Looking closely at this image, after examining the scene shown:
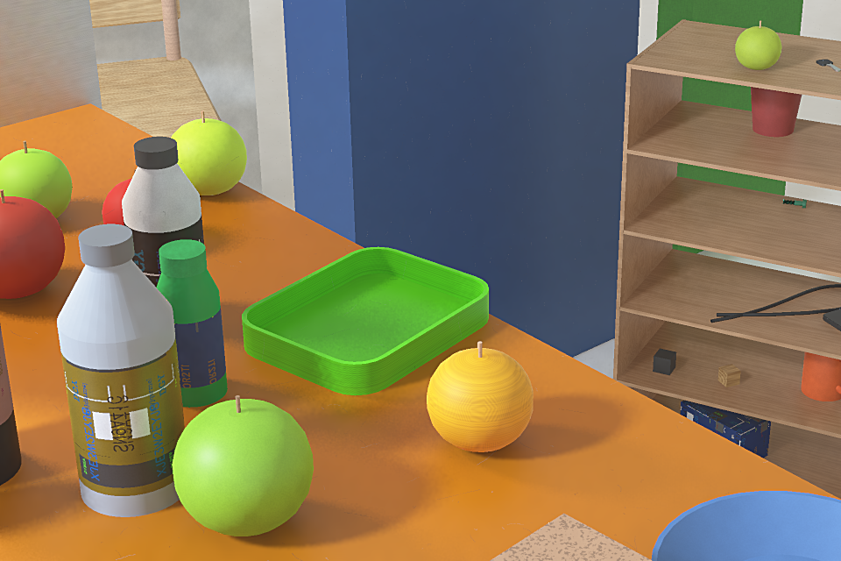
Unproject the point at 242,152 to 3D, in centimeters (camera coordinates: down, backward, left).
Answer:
(-10.9, -132.7, 15.3)

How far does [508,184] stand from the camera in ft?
8.441

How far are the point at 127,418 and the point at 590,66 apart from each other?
1.825m

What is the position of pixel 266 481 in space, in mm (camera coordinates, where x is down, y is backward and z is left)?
(112, -862, 86)

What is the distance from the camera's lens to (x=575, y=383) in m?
1.049

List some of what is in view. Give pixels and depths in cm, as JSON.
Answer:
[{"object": "tray", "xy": [365, 320], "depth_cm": 112.9}]

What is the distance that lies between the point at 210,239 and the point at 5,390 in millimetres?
349

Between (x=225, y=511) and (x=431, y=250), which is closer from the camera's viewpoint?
(x=225, y=511)

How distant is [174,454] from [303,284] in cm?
27.8

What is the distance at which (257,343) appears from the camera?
1.080 meters

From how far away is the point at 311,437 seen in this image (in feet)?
3.263

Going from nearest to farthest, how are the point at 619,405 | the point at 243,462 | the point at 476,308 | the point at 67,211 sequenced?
1. the point at 243,462
2. the point at 619,405
3. the point at 476,308
4. the point at 67,211

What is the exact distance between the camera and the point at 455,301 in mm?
1153

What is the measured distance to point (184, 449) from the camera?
87.6cm

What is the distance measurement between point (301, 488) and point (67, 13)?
781mm

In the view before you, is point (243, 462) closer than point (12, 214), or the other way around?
point (243, 462)

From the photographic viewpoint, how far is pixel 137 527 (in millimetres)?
911

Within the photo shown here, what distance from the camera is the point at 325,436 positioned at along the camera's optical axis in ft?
3.268
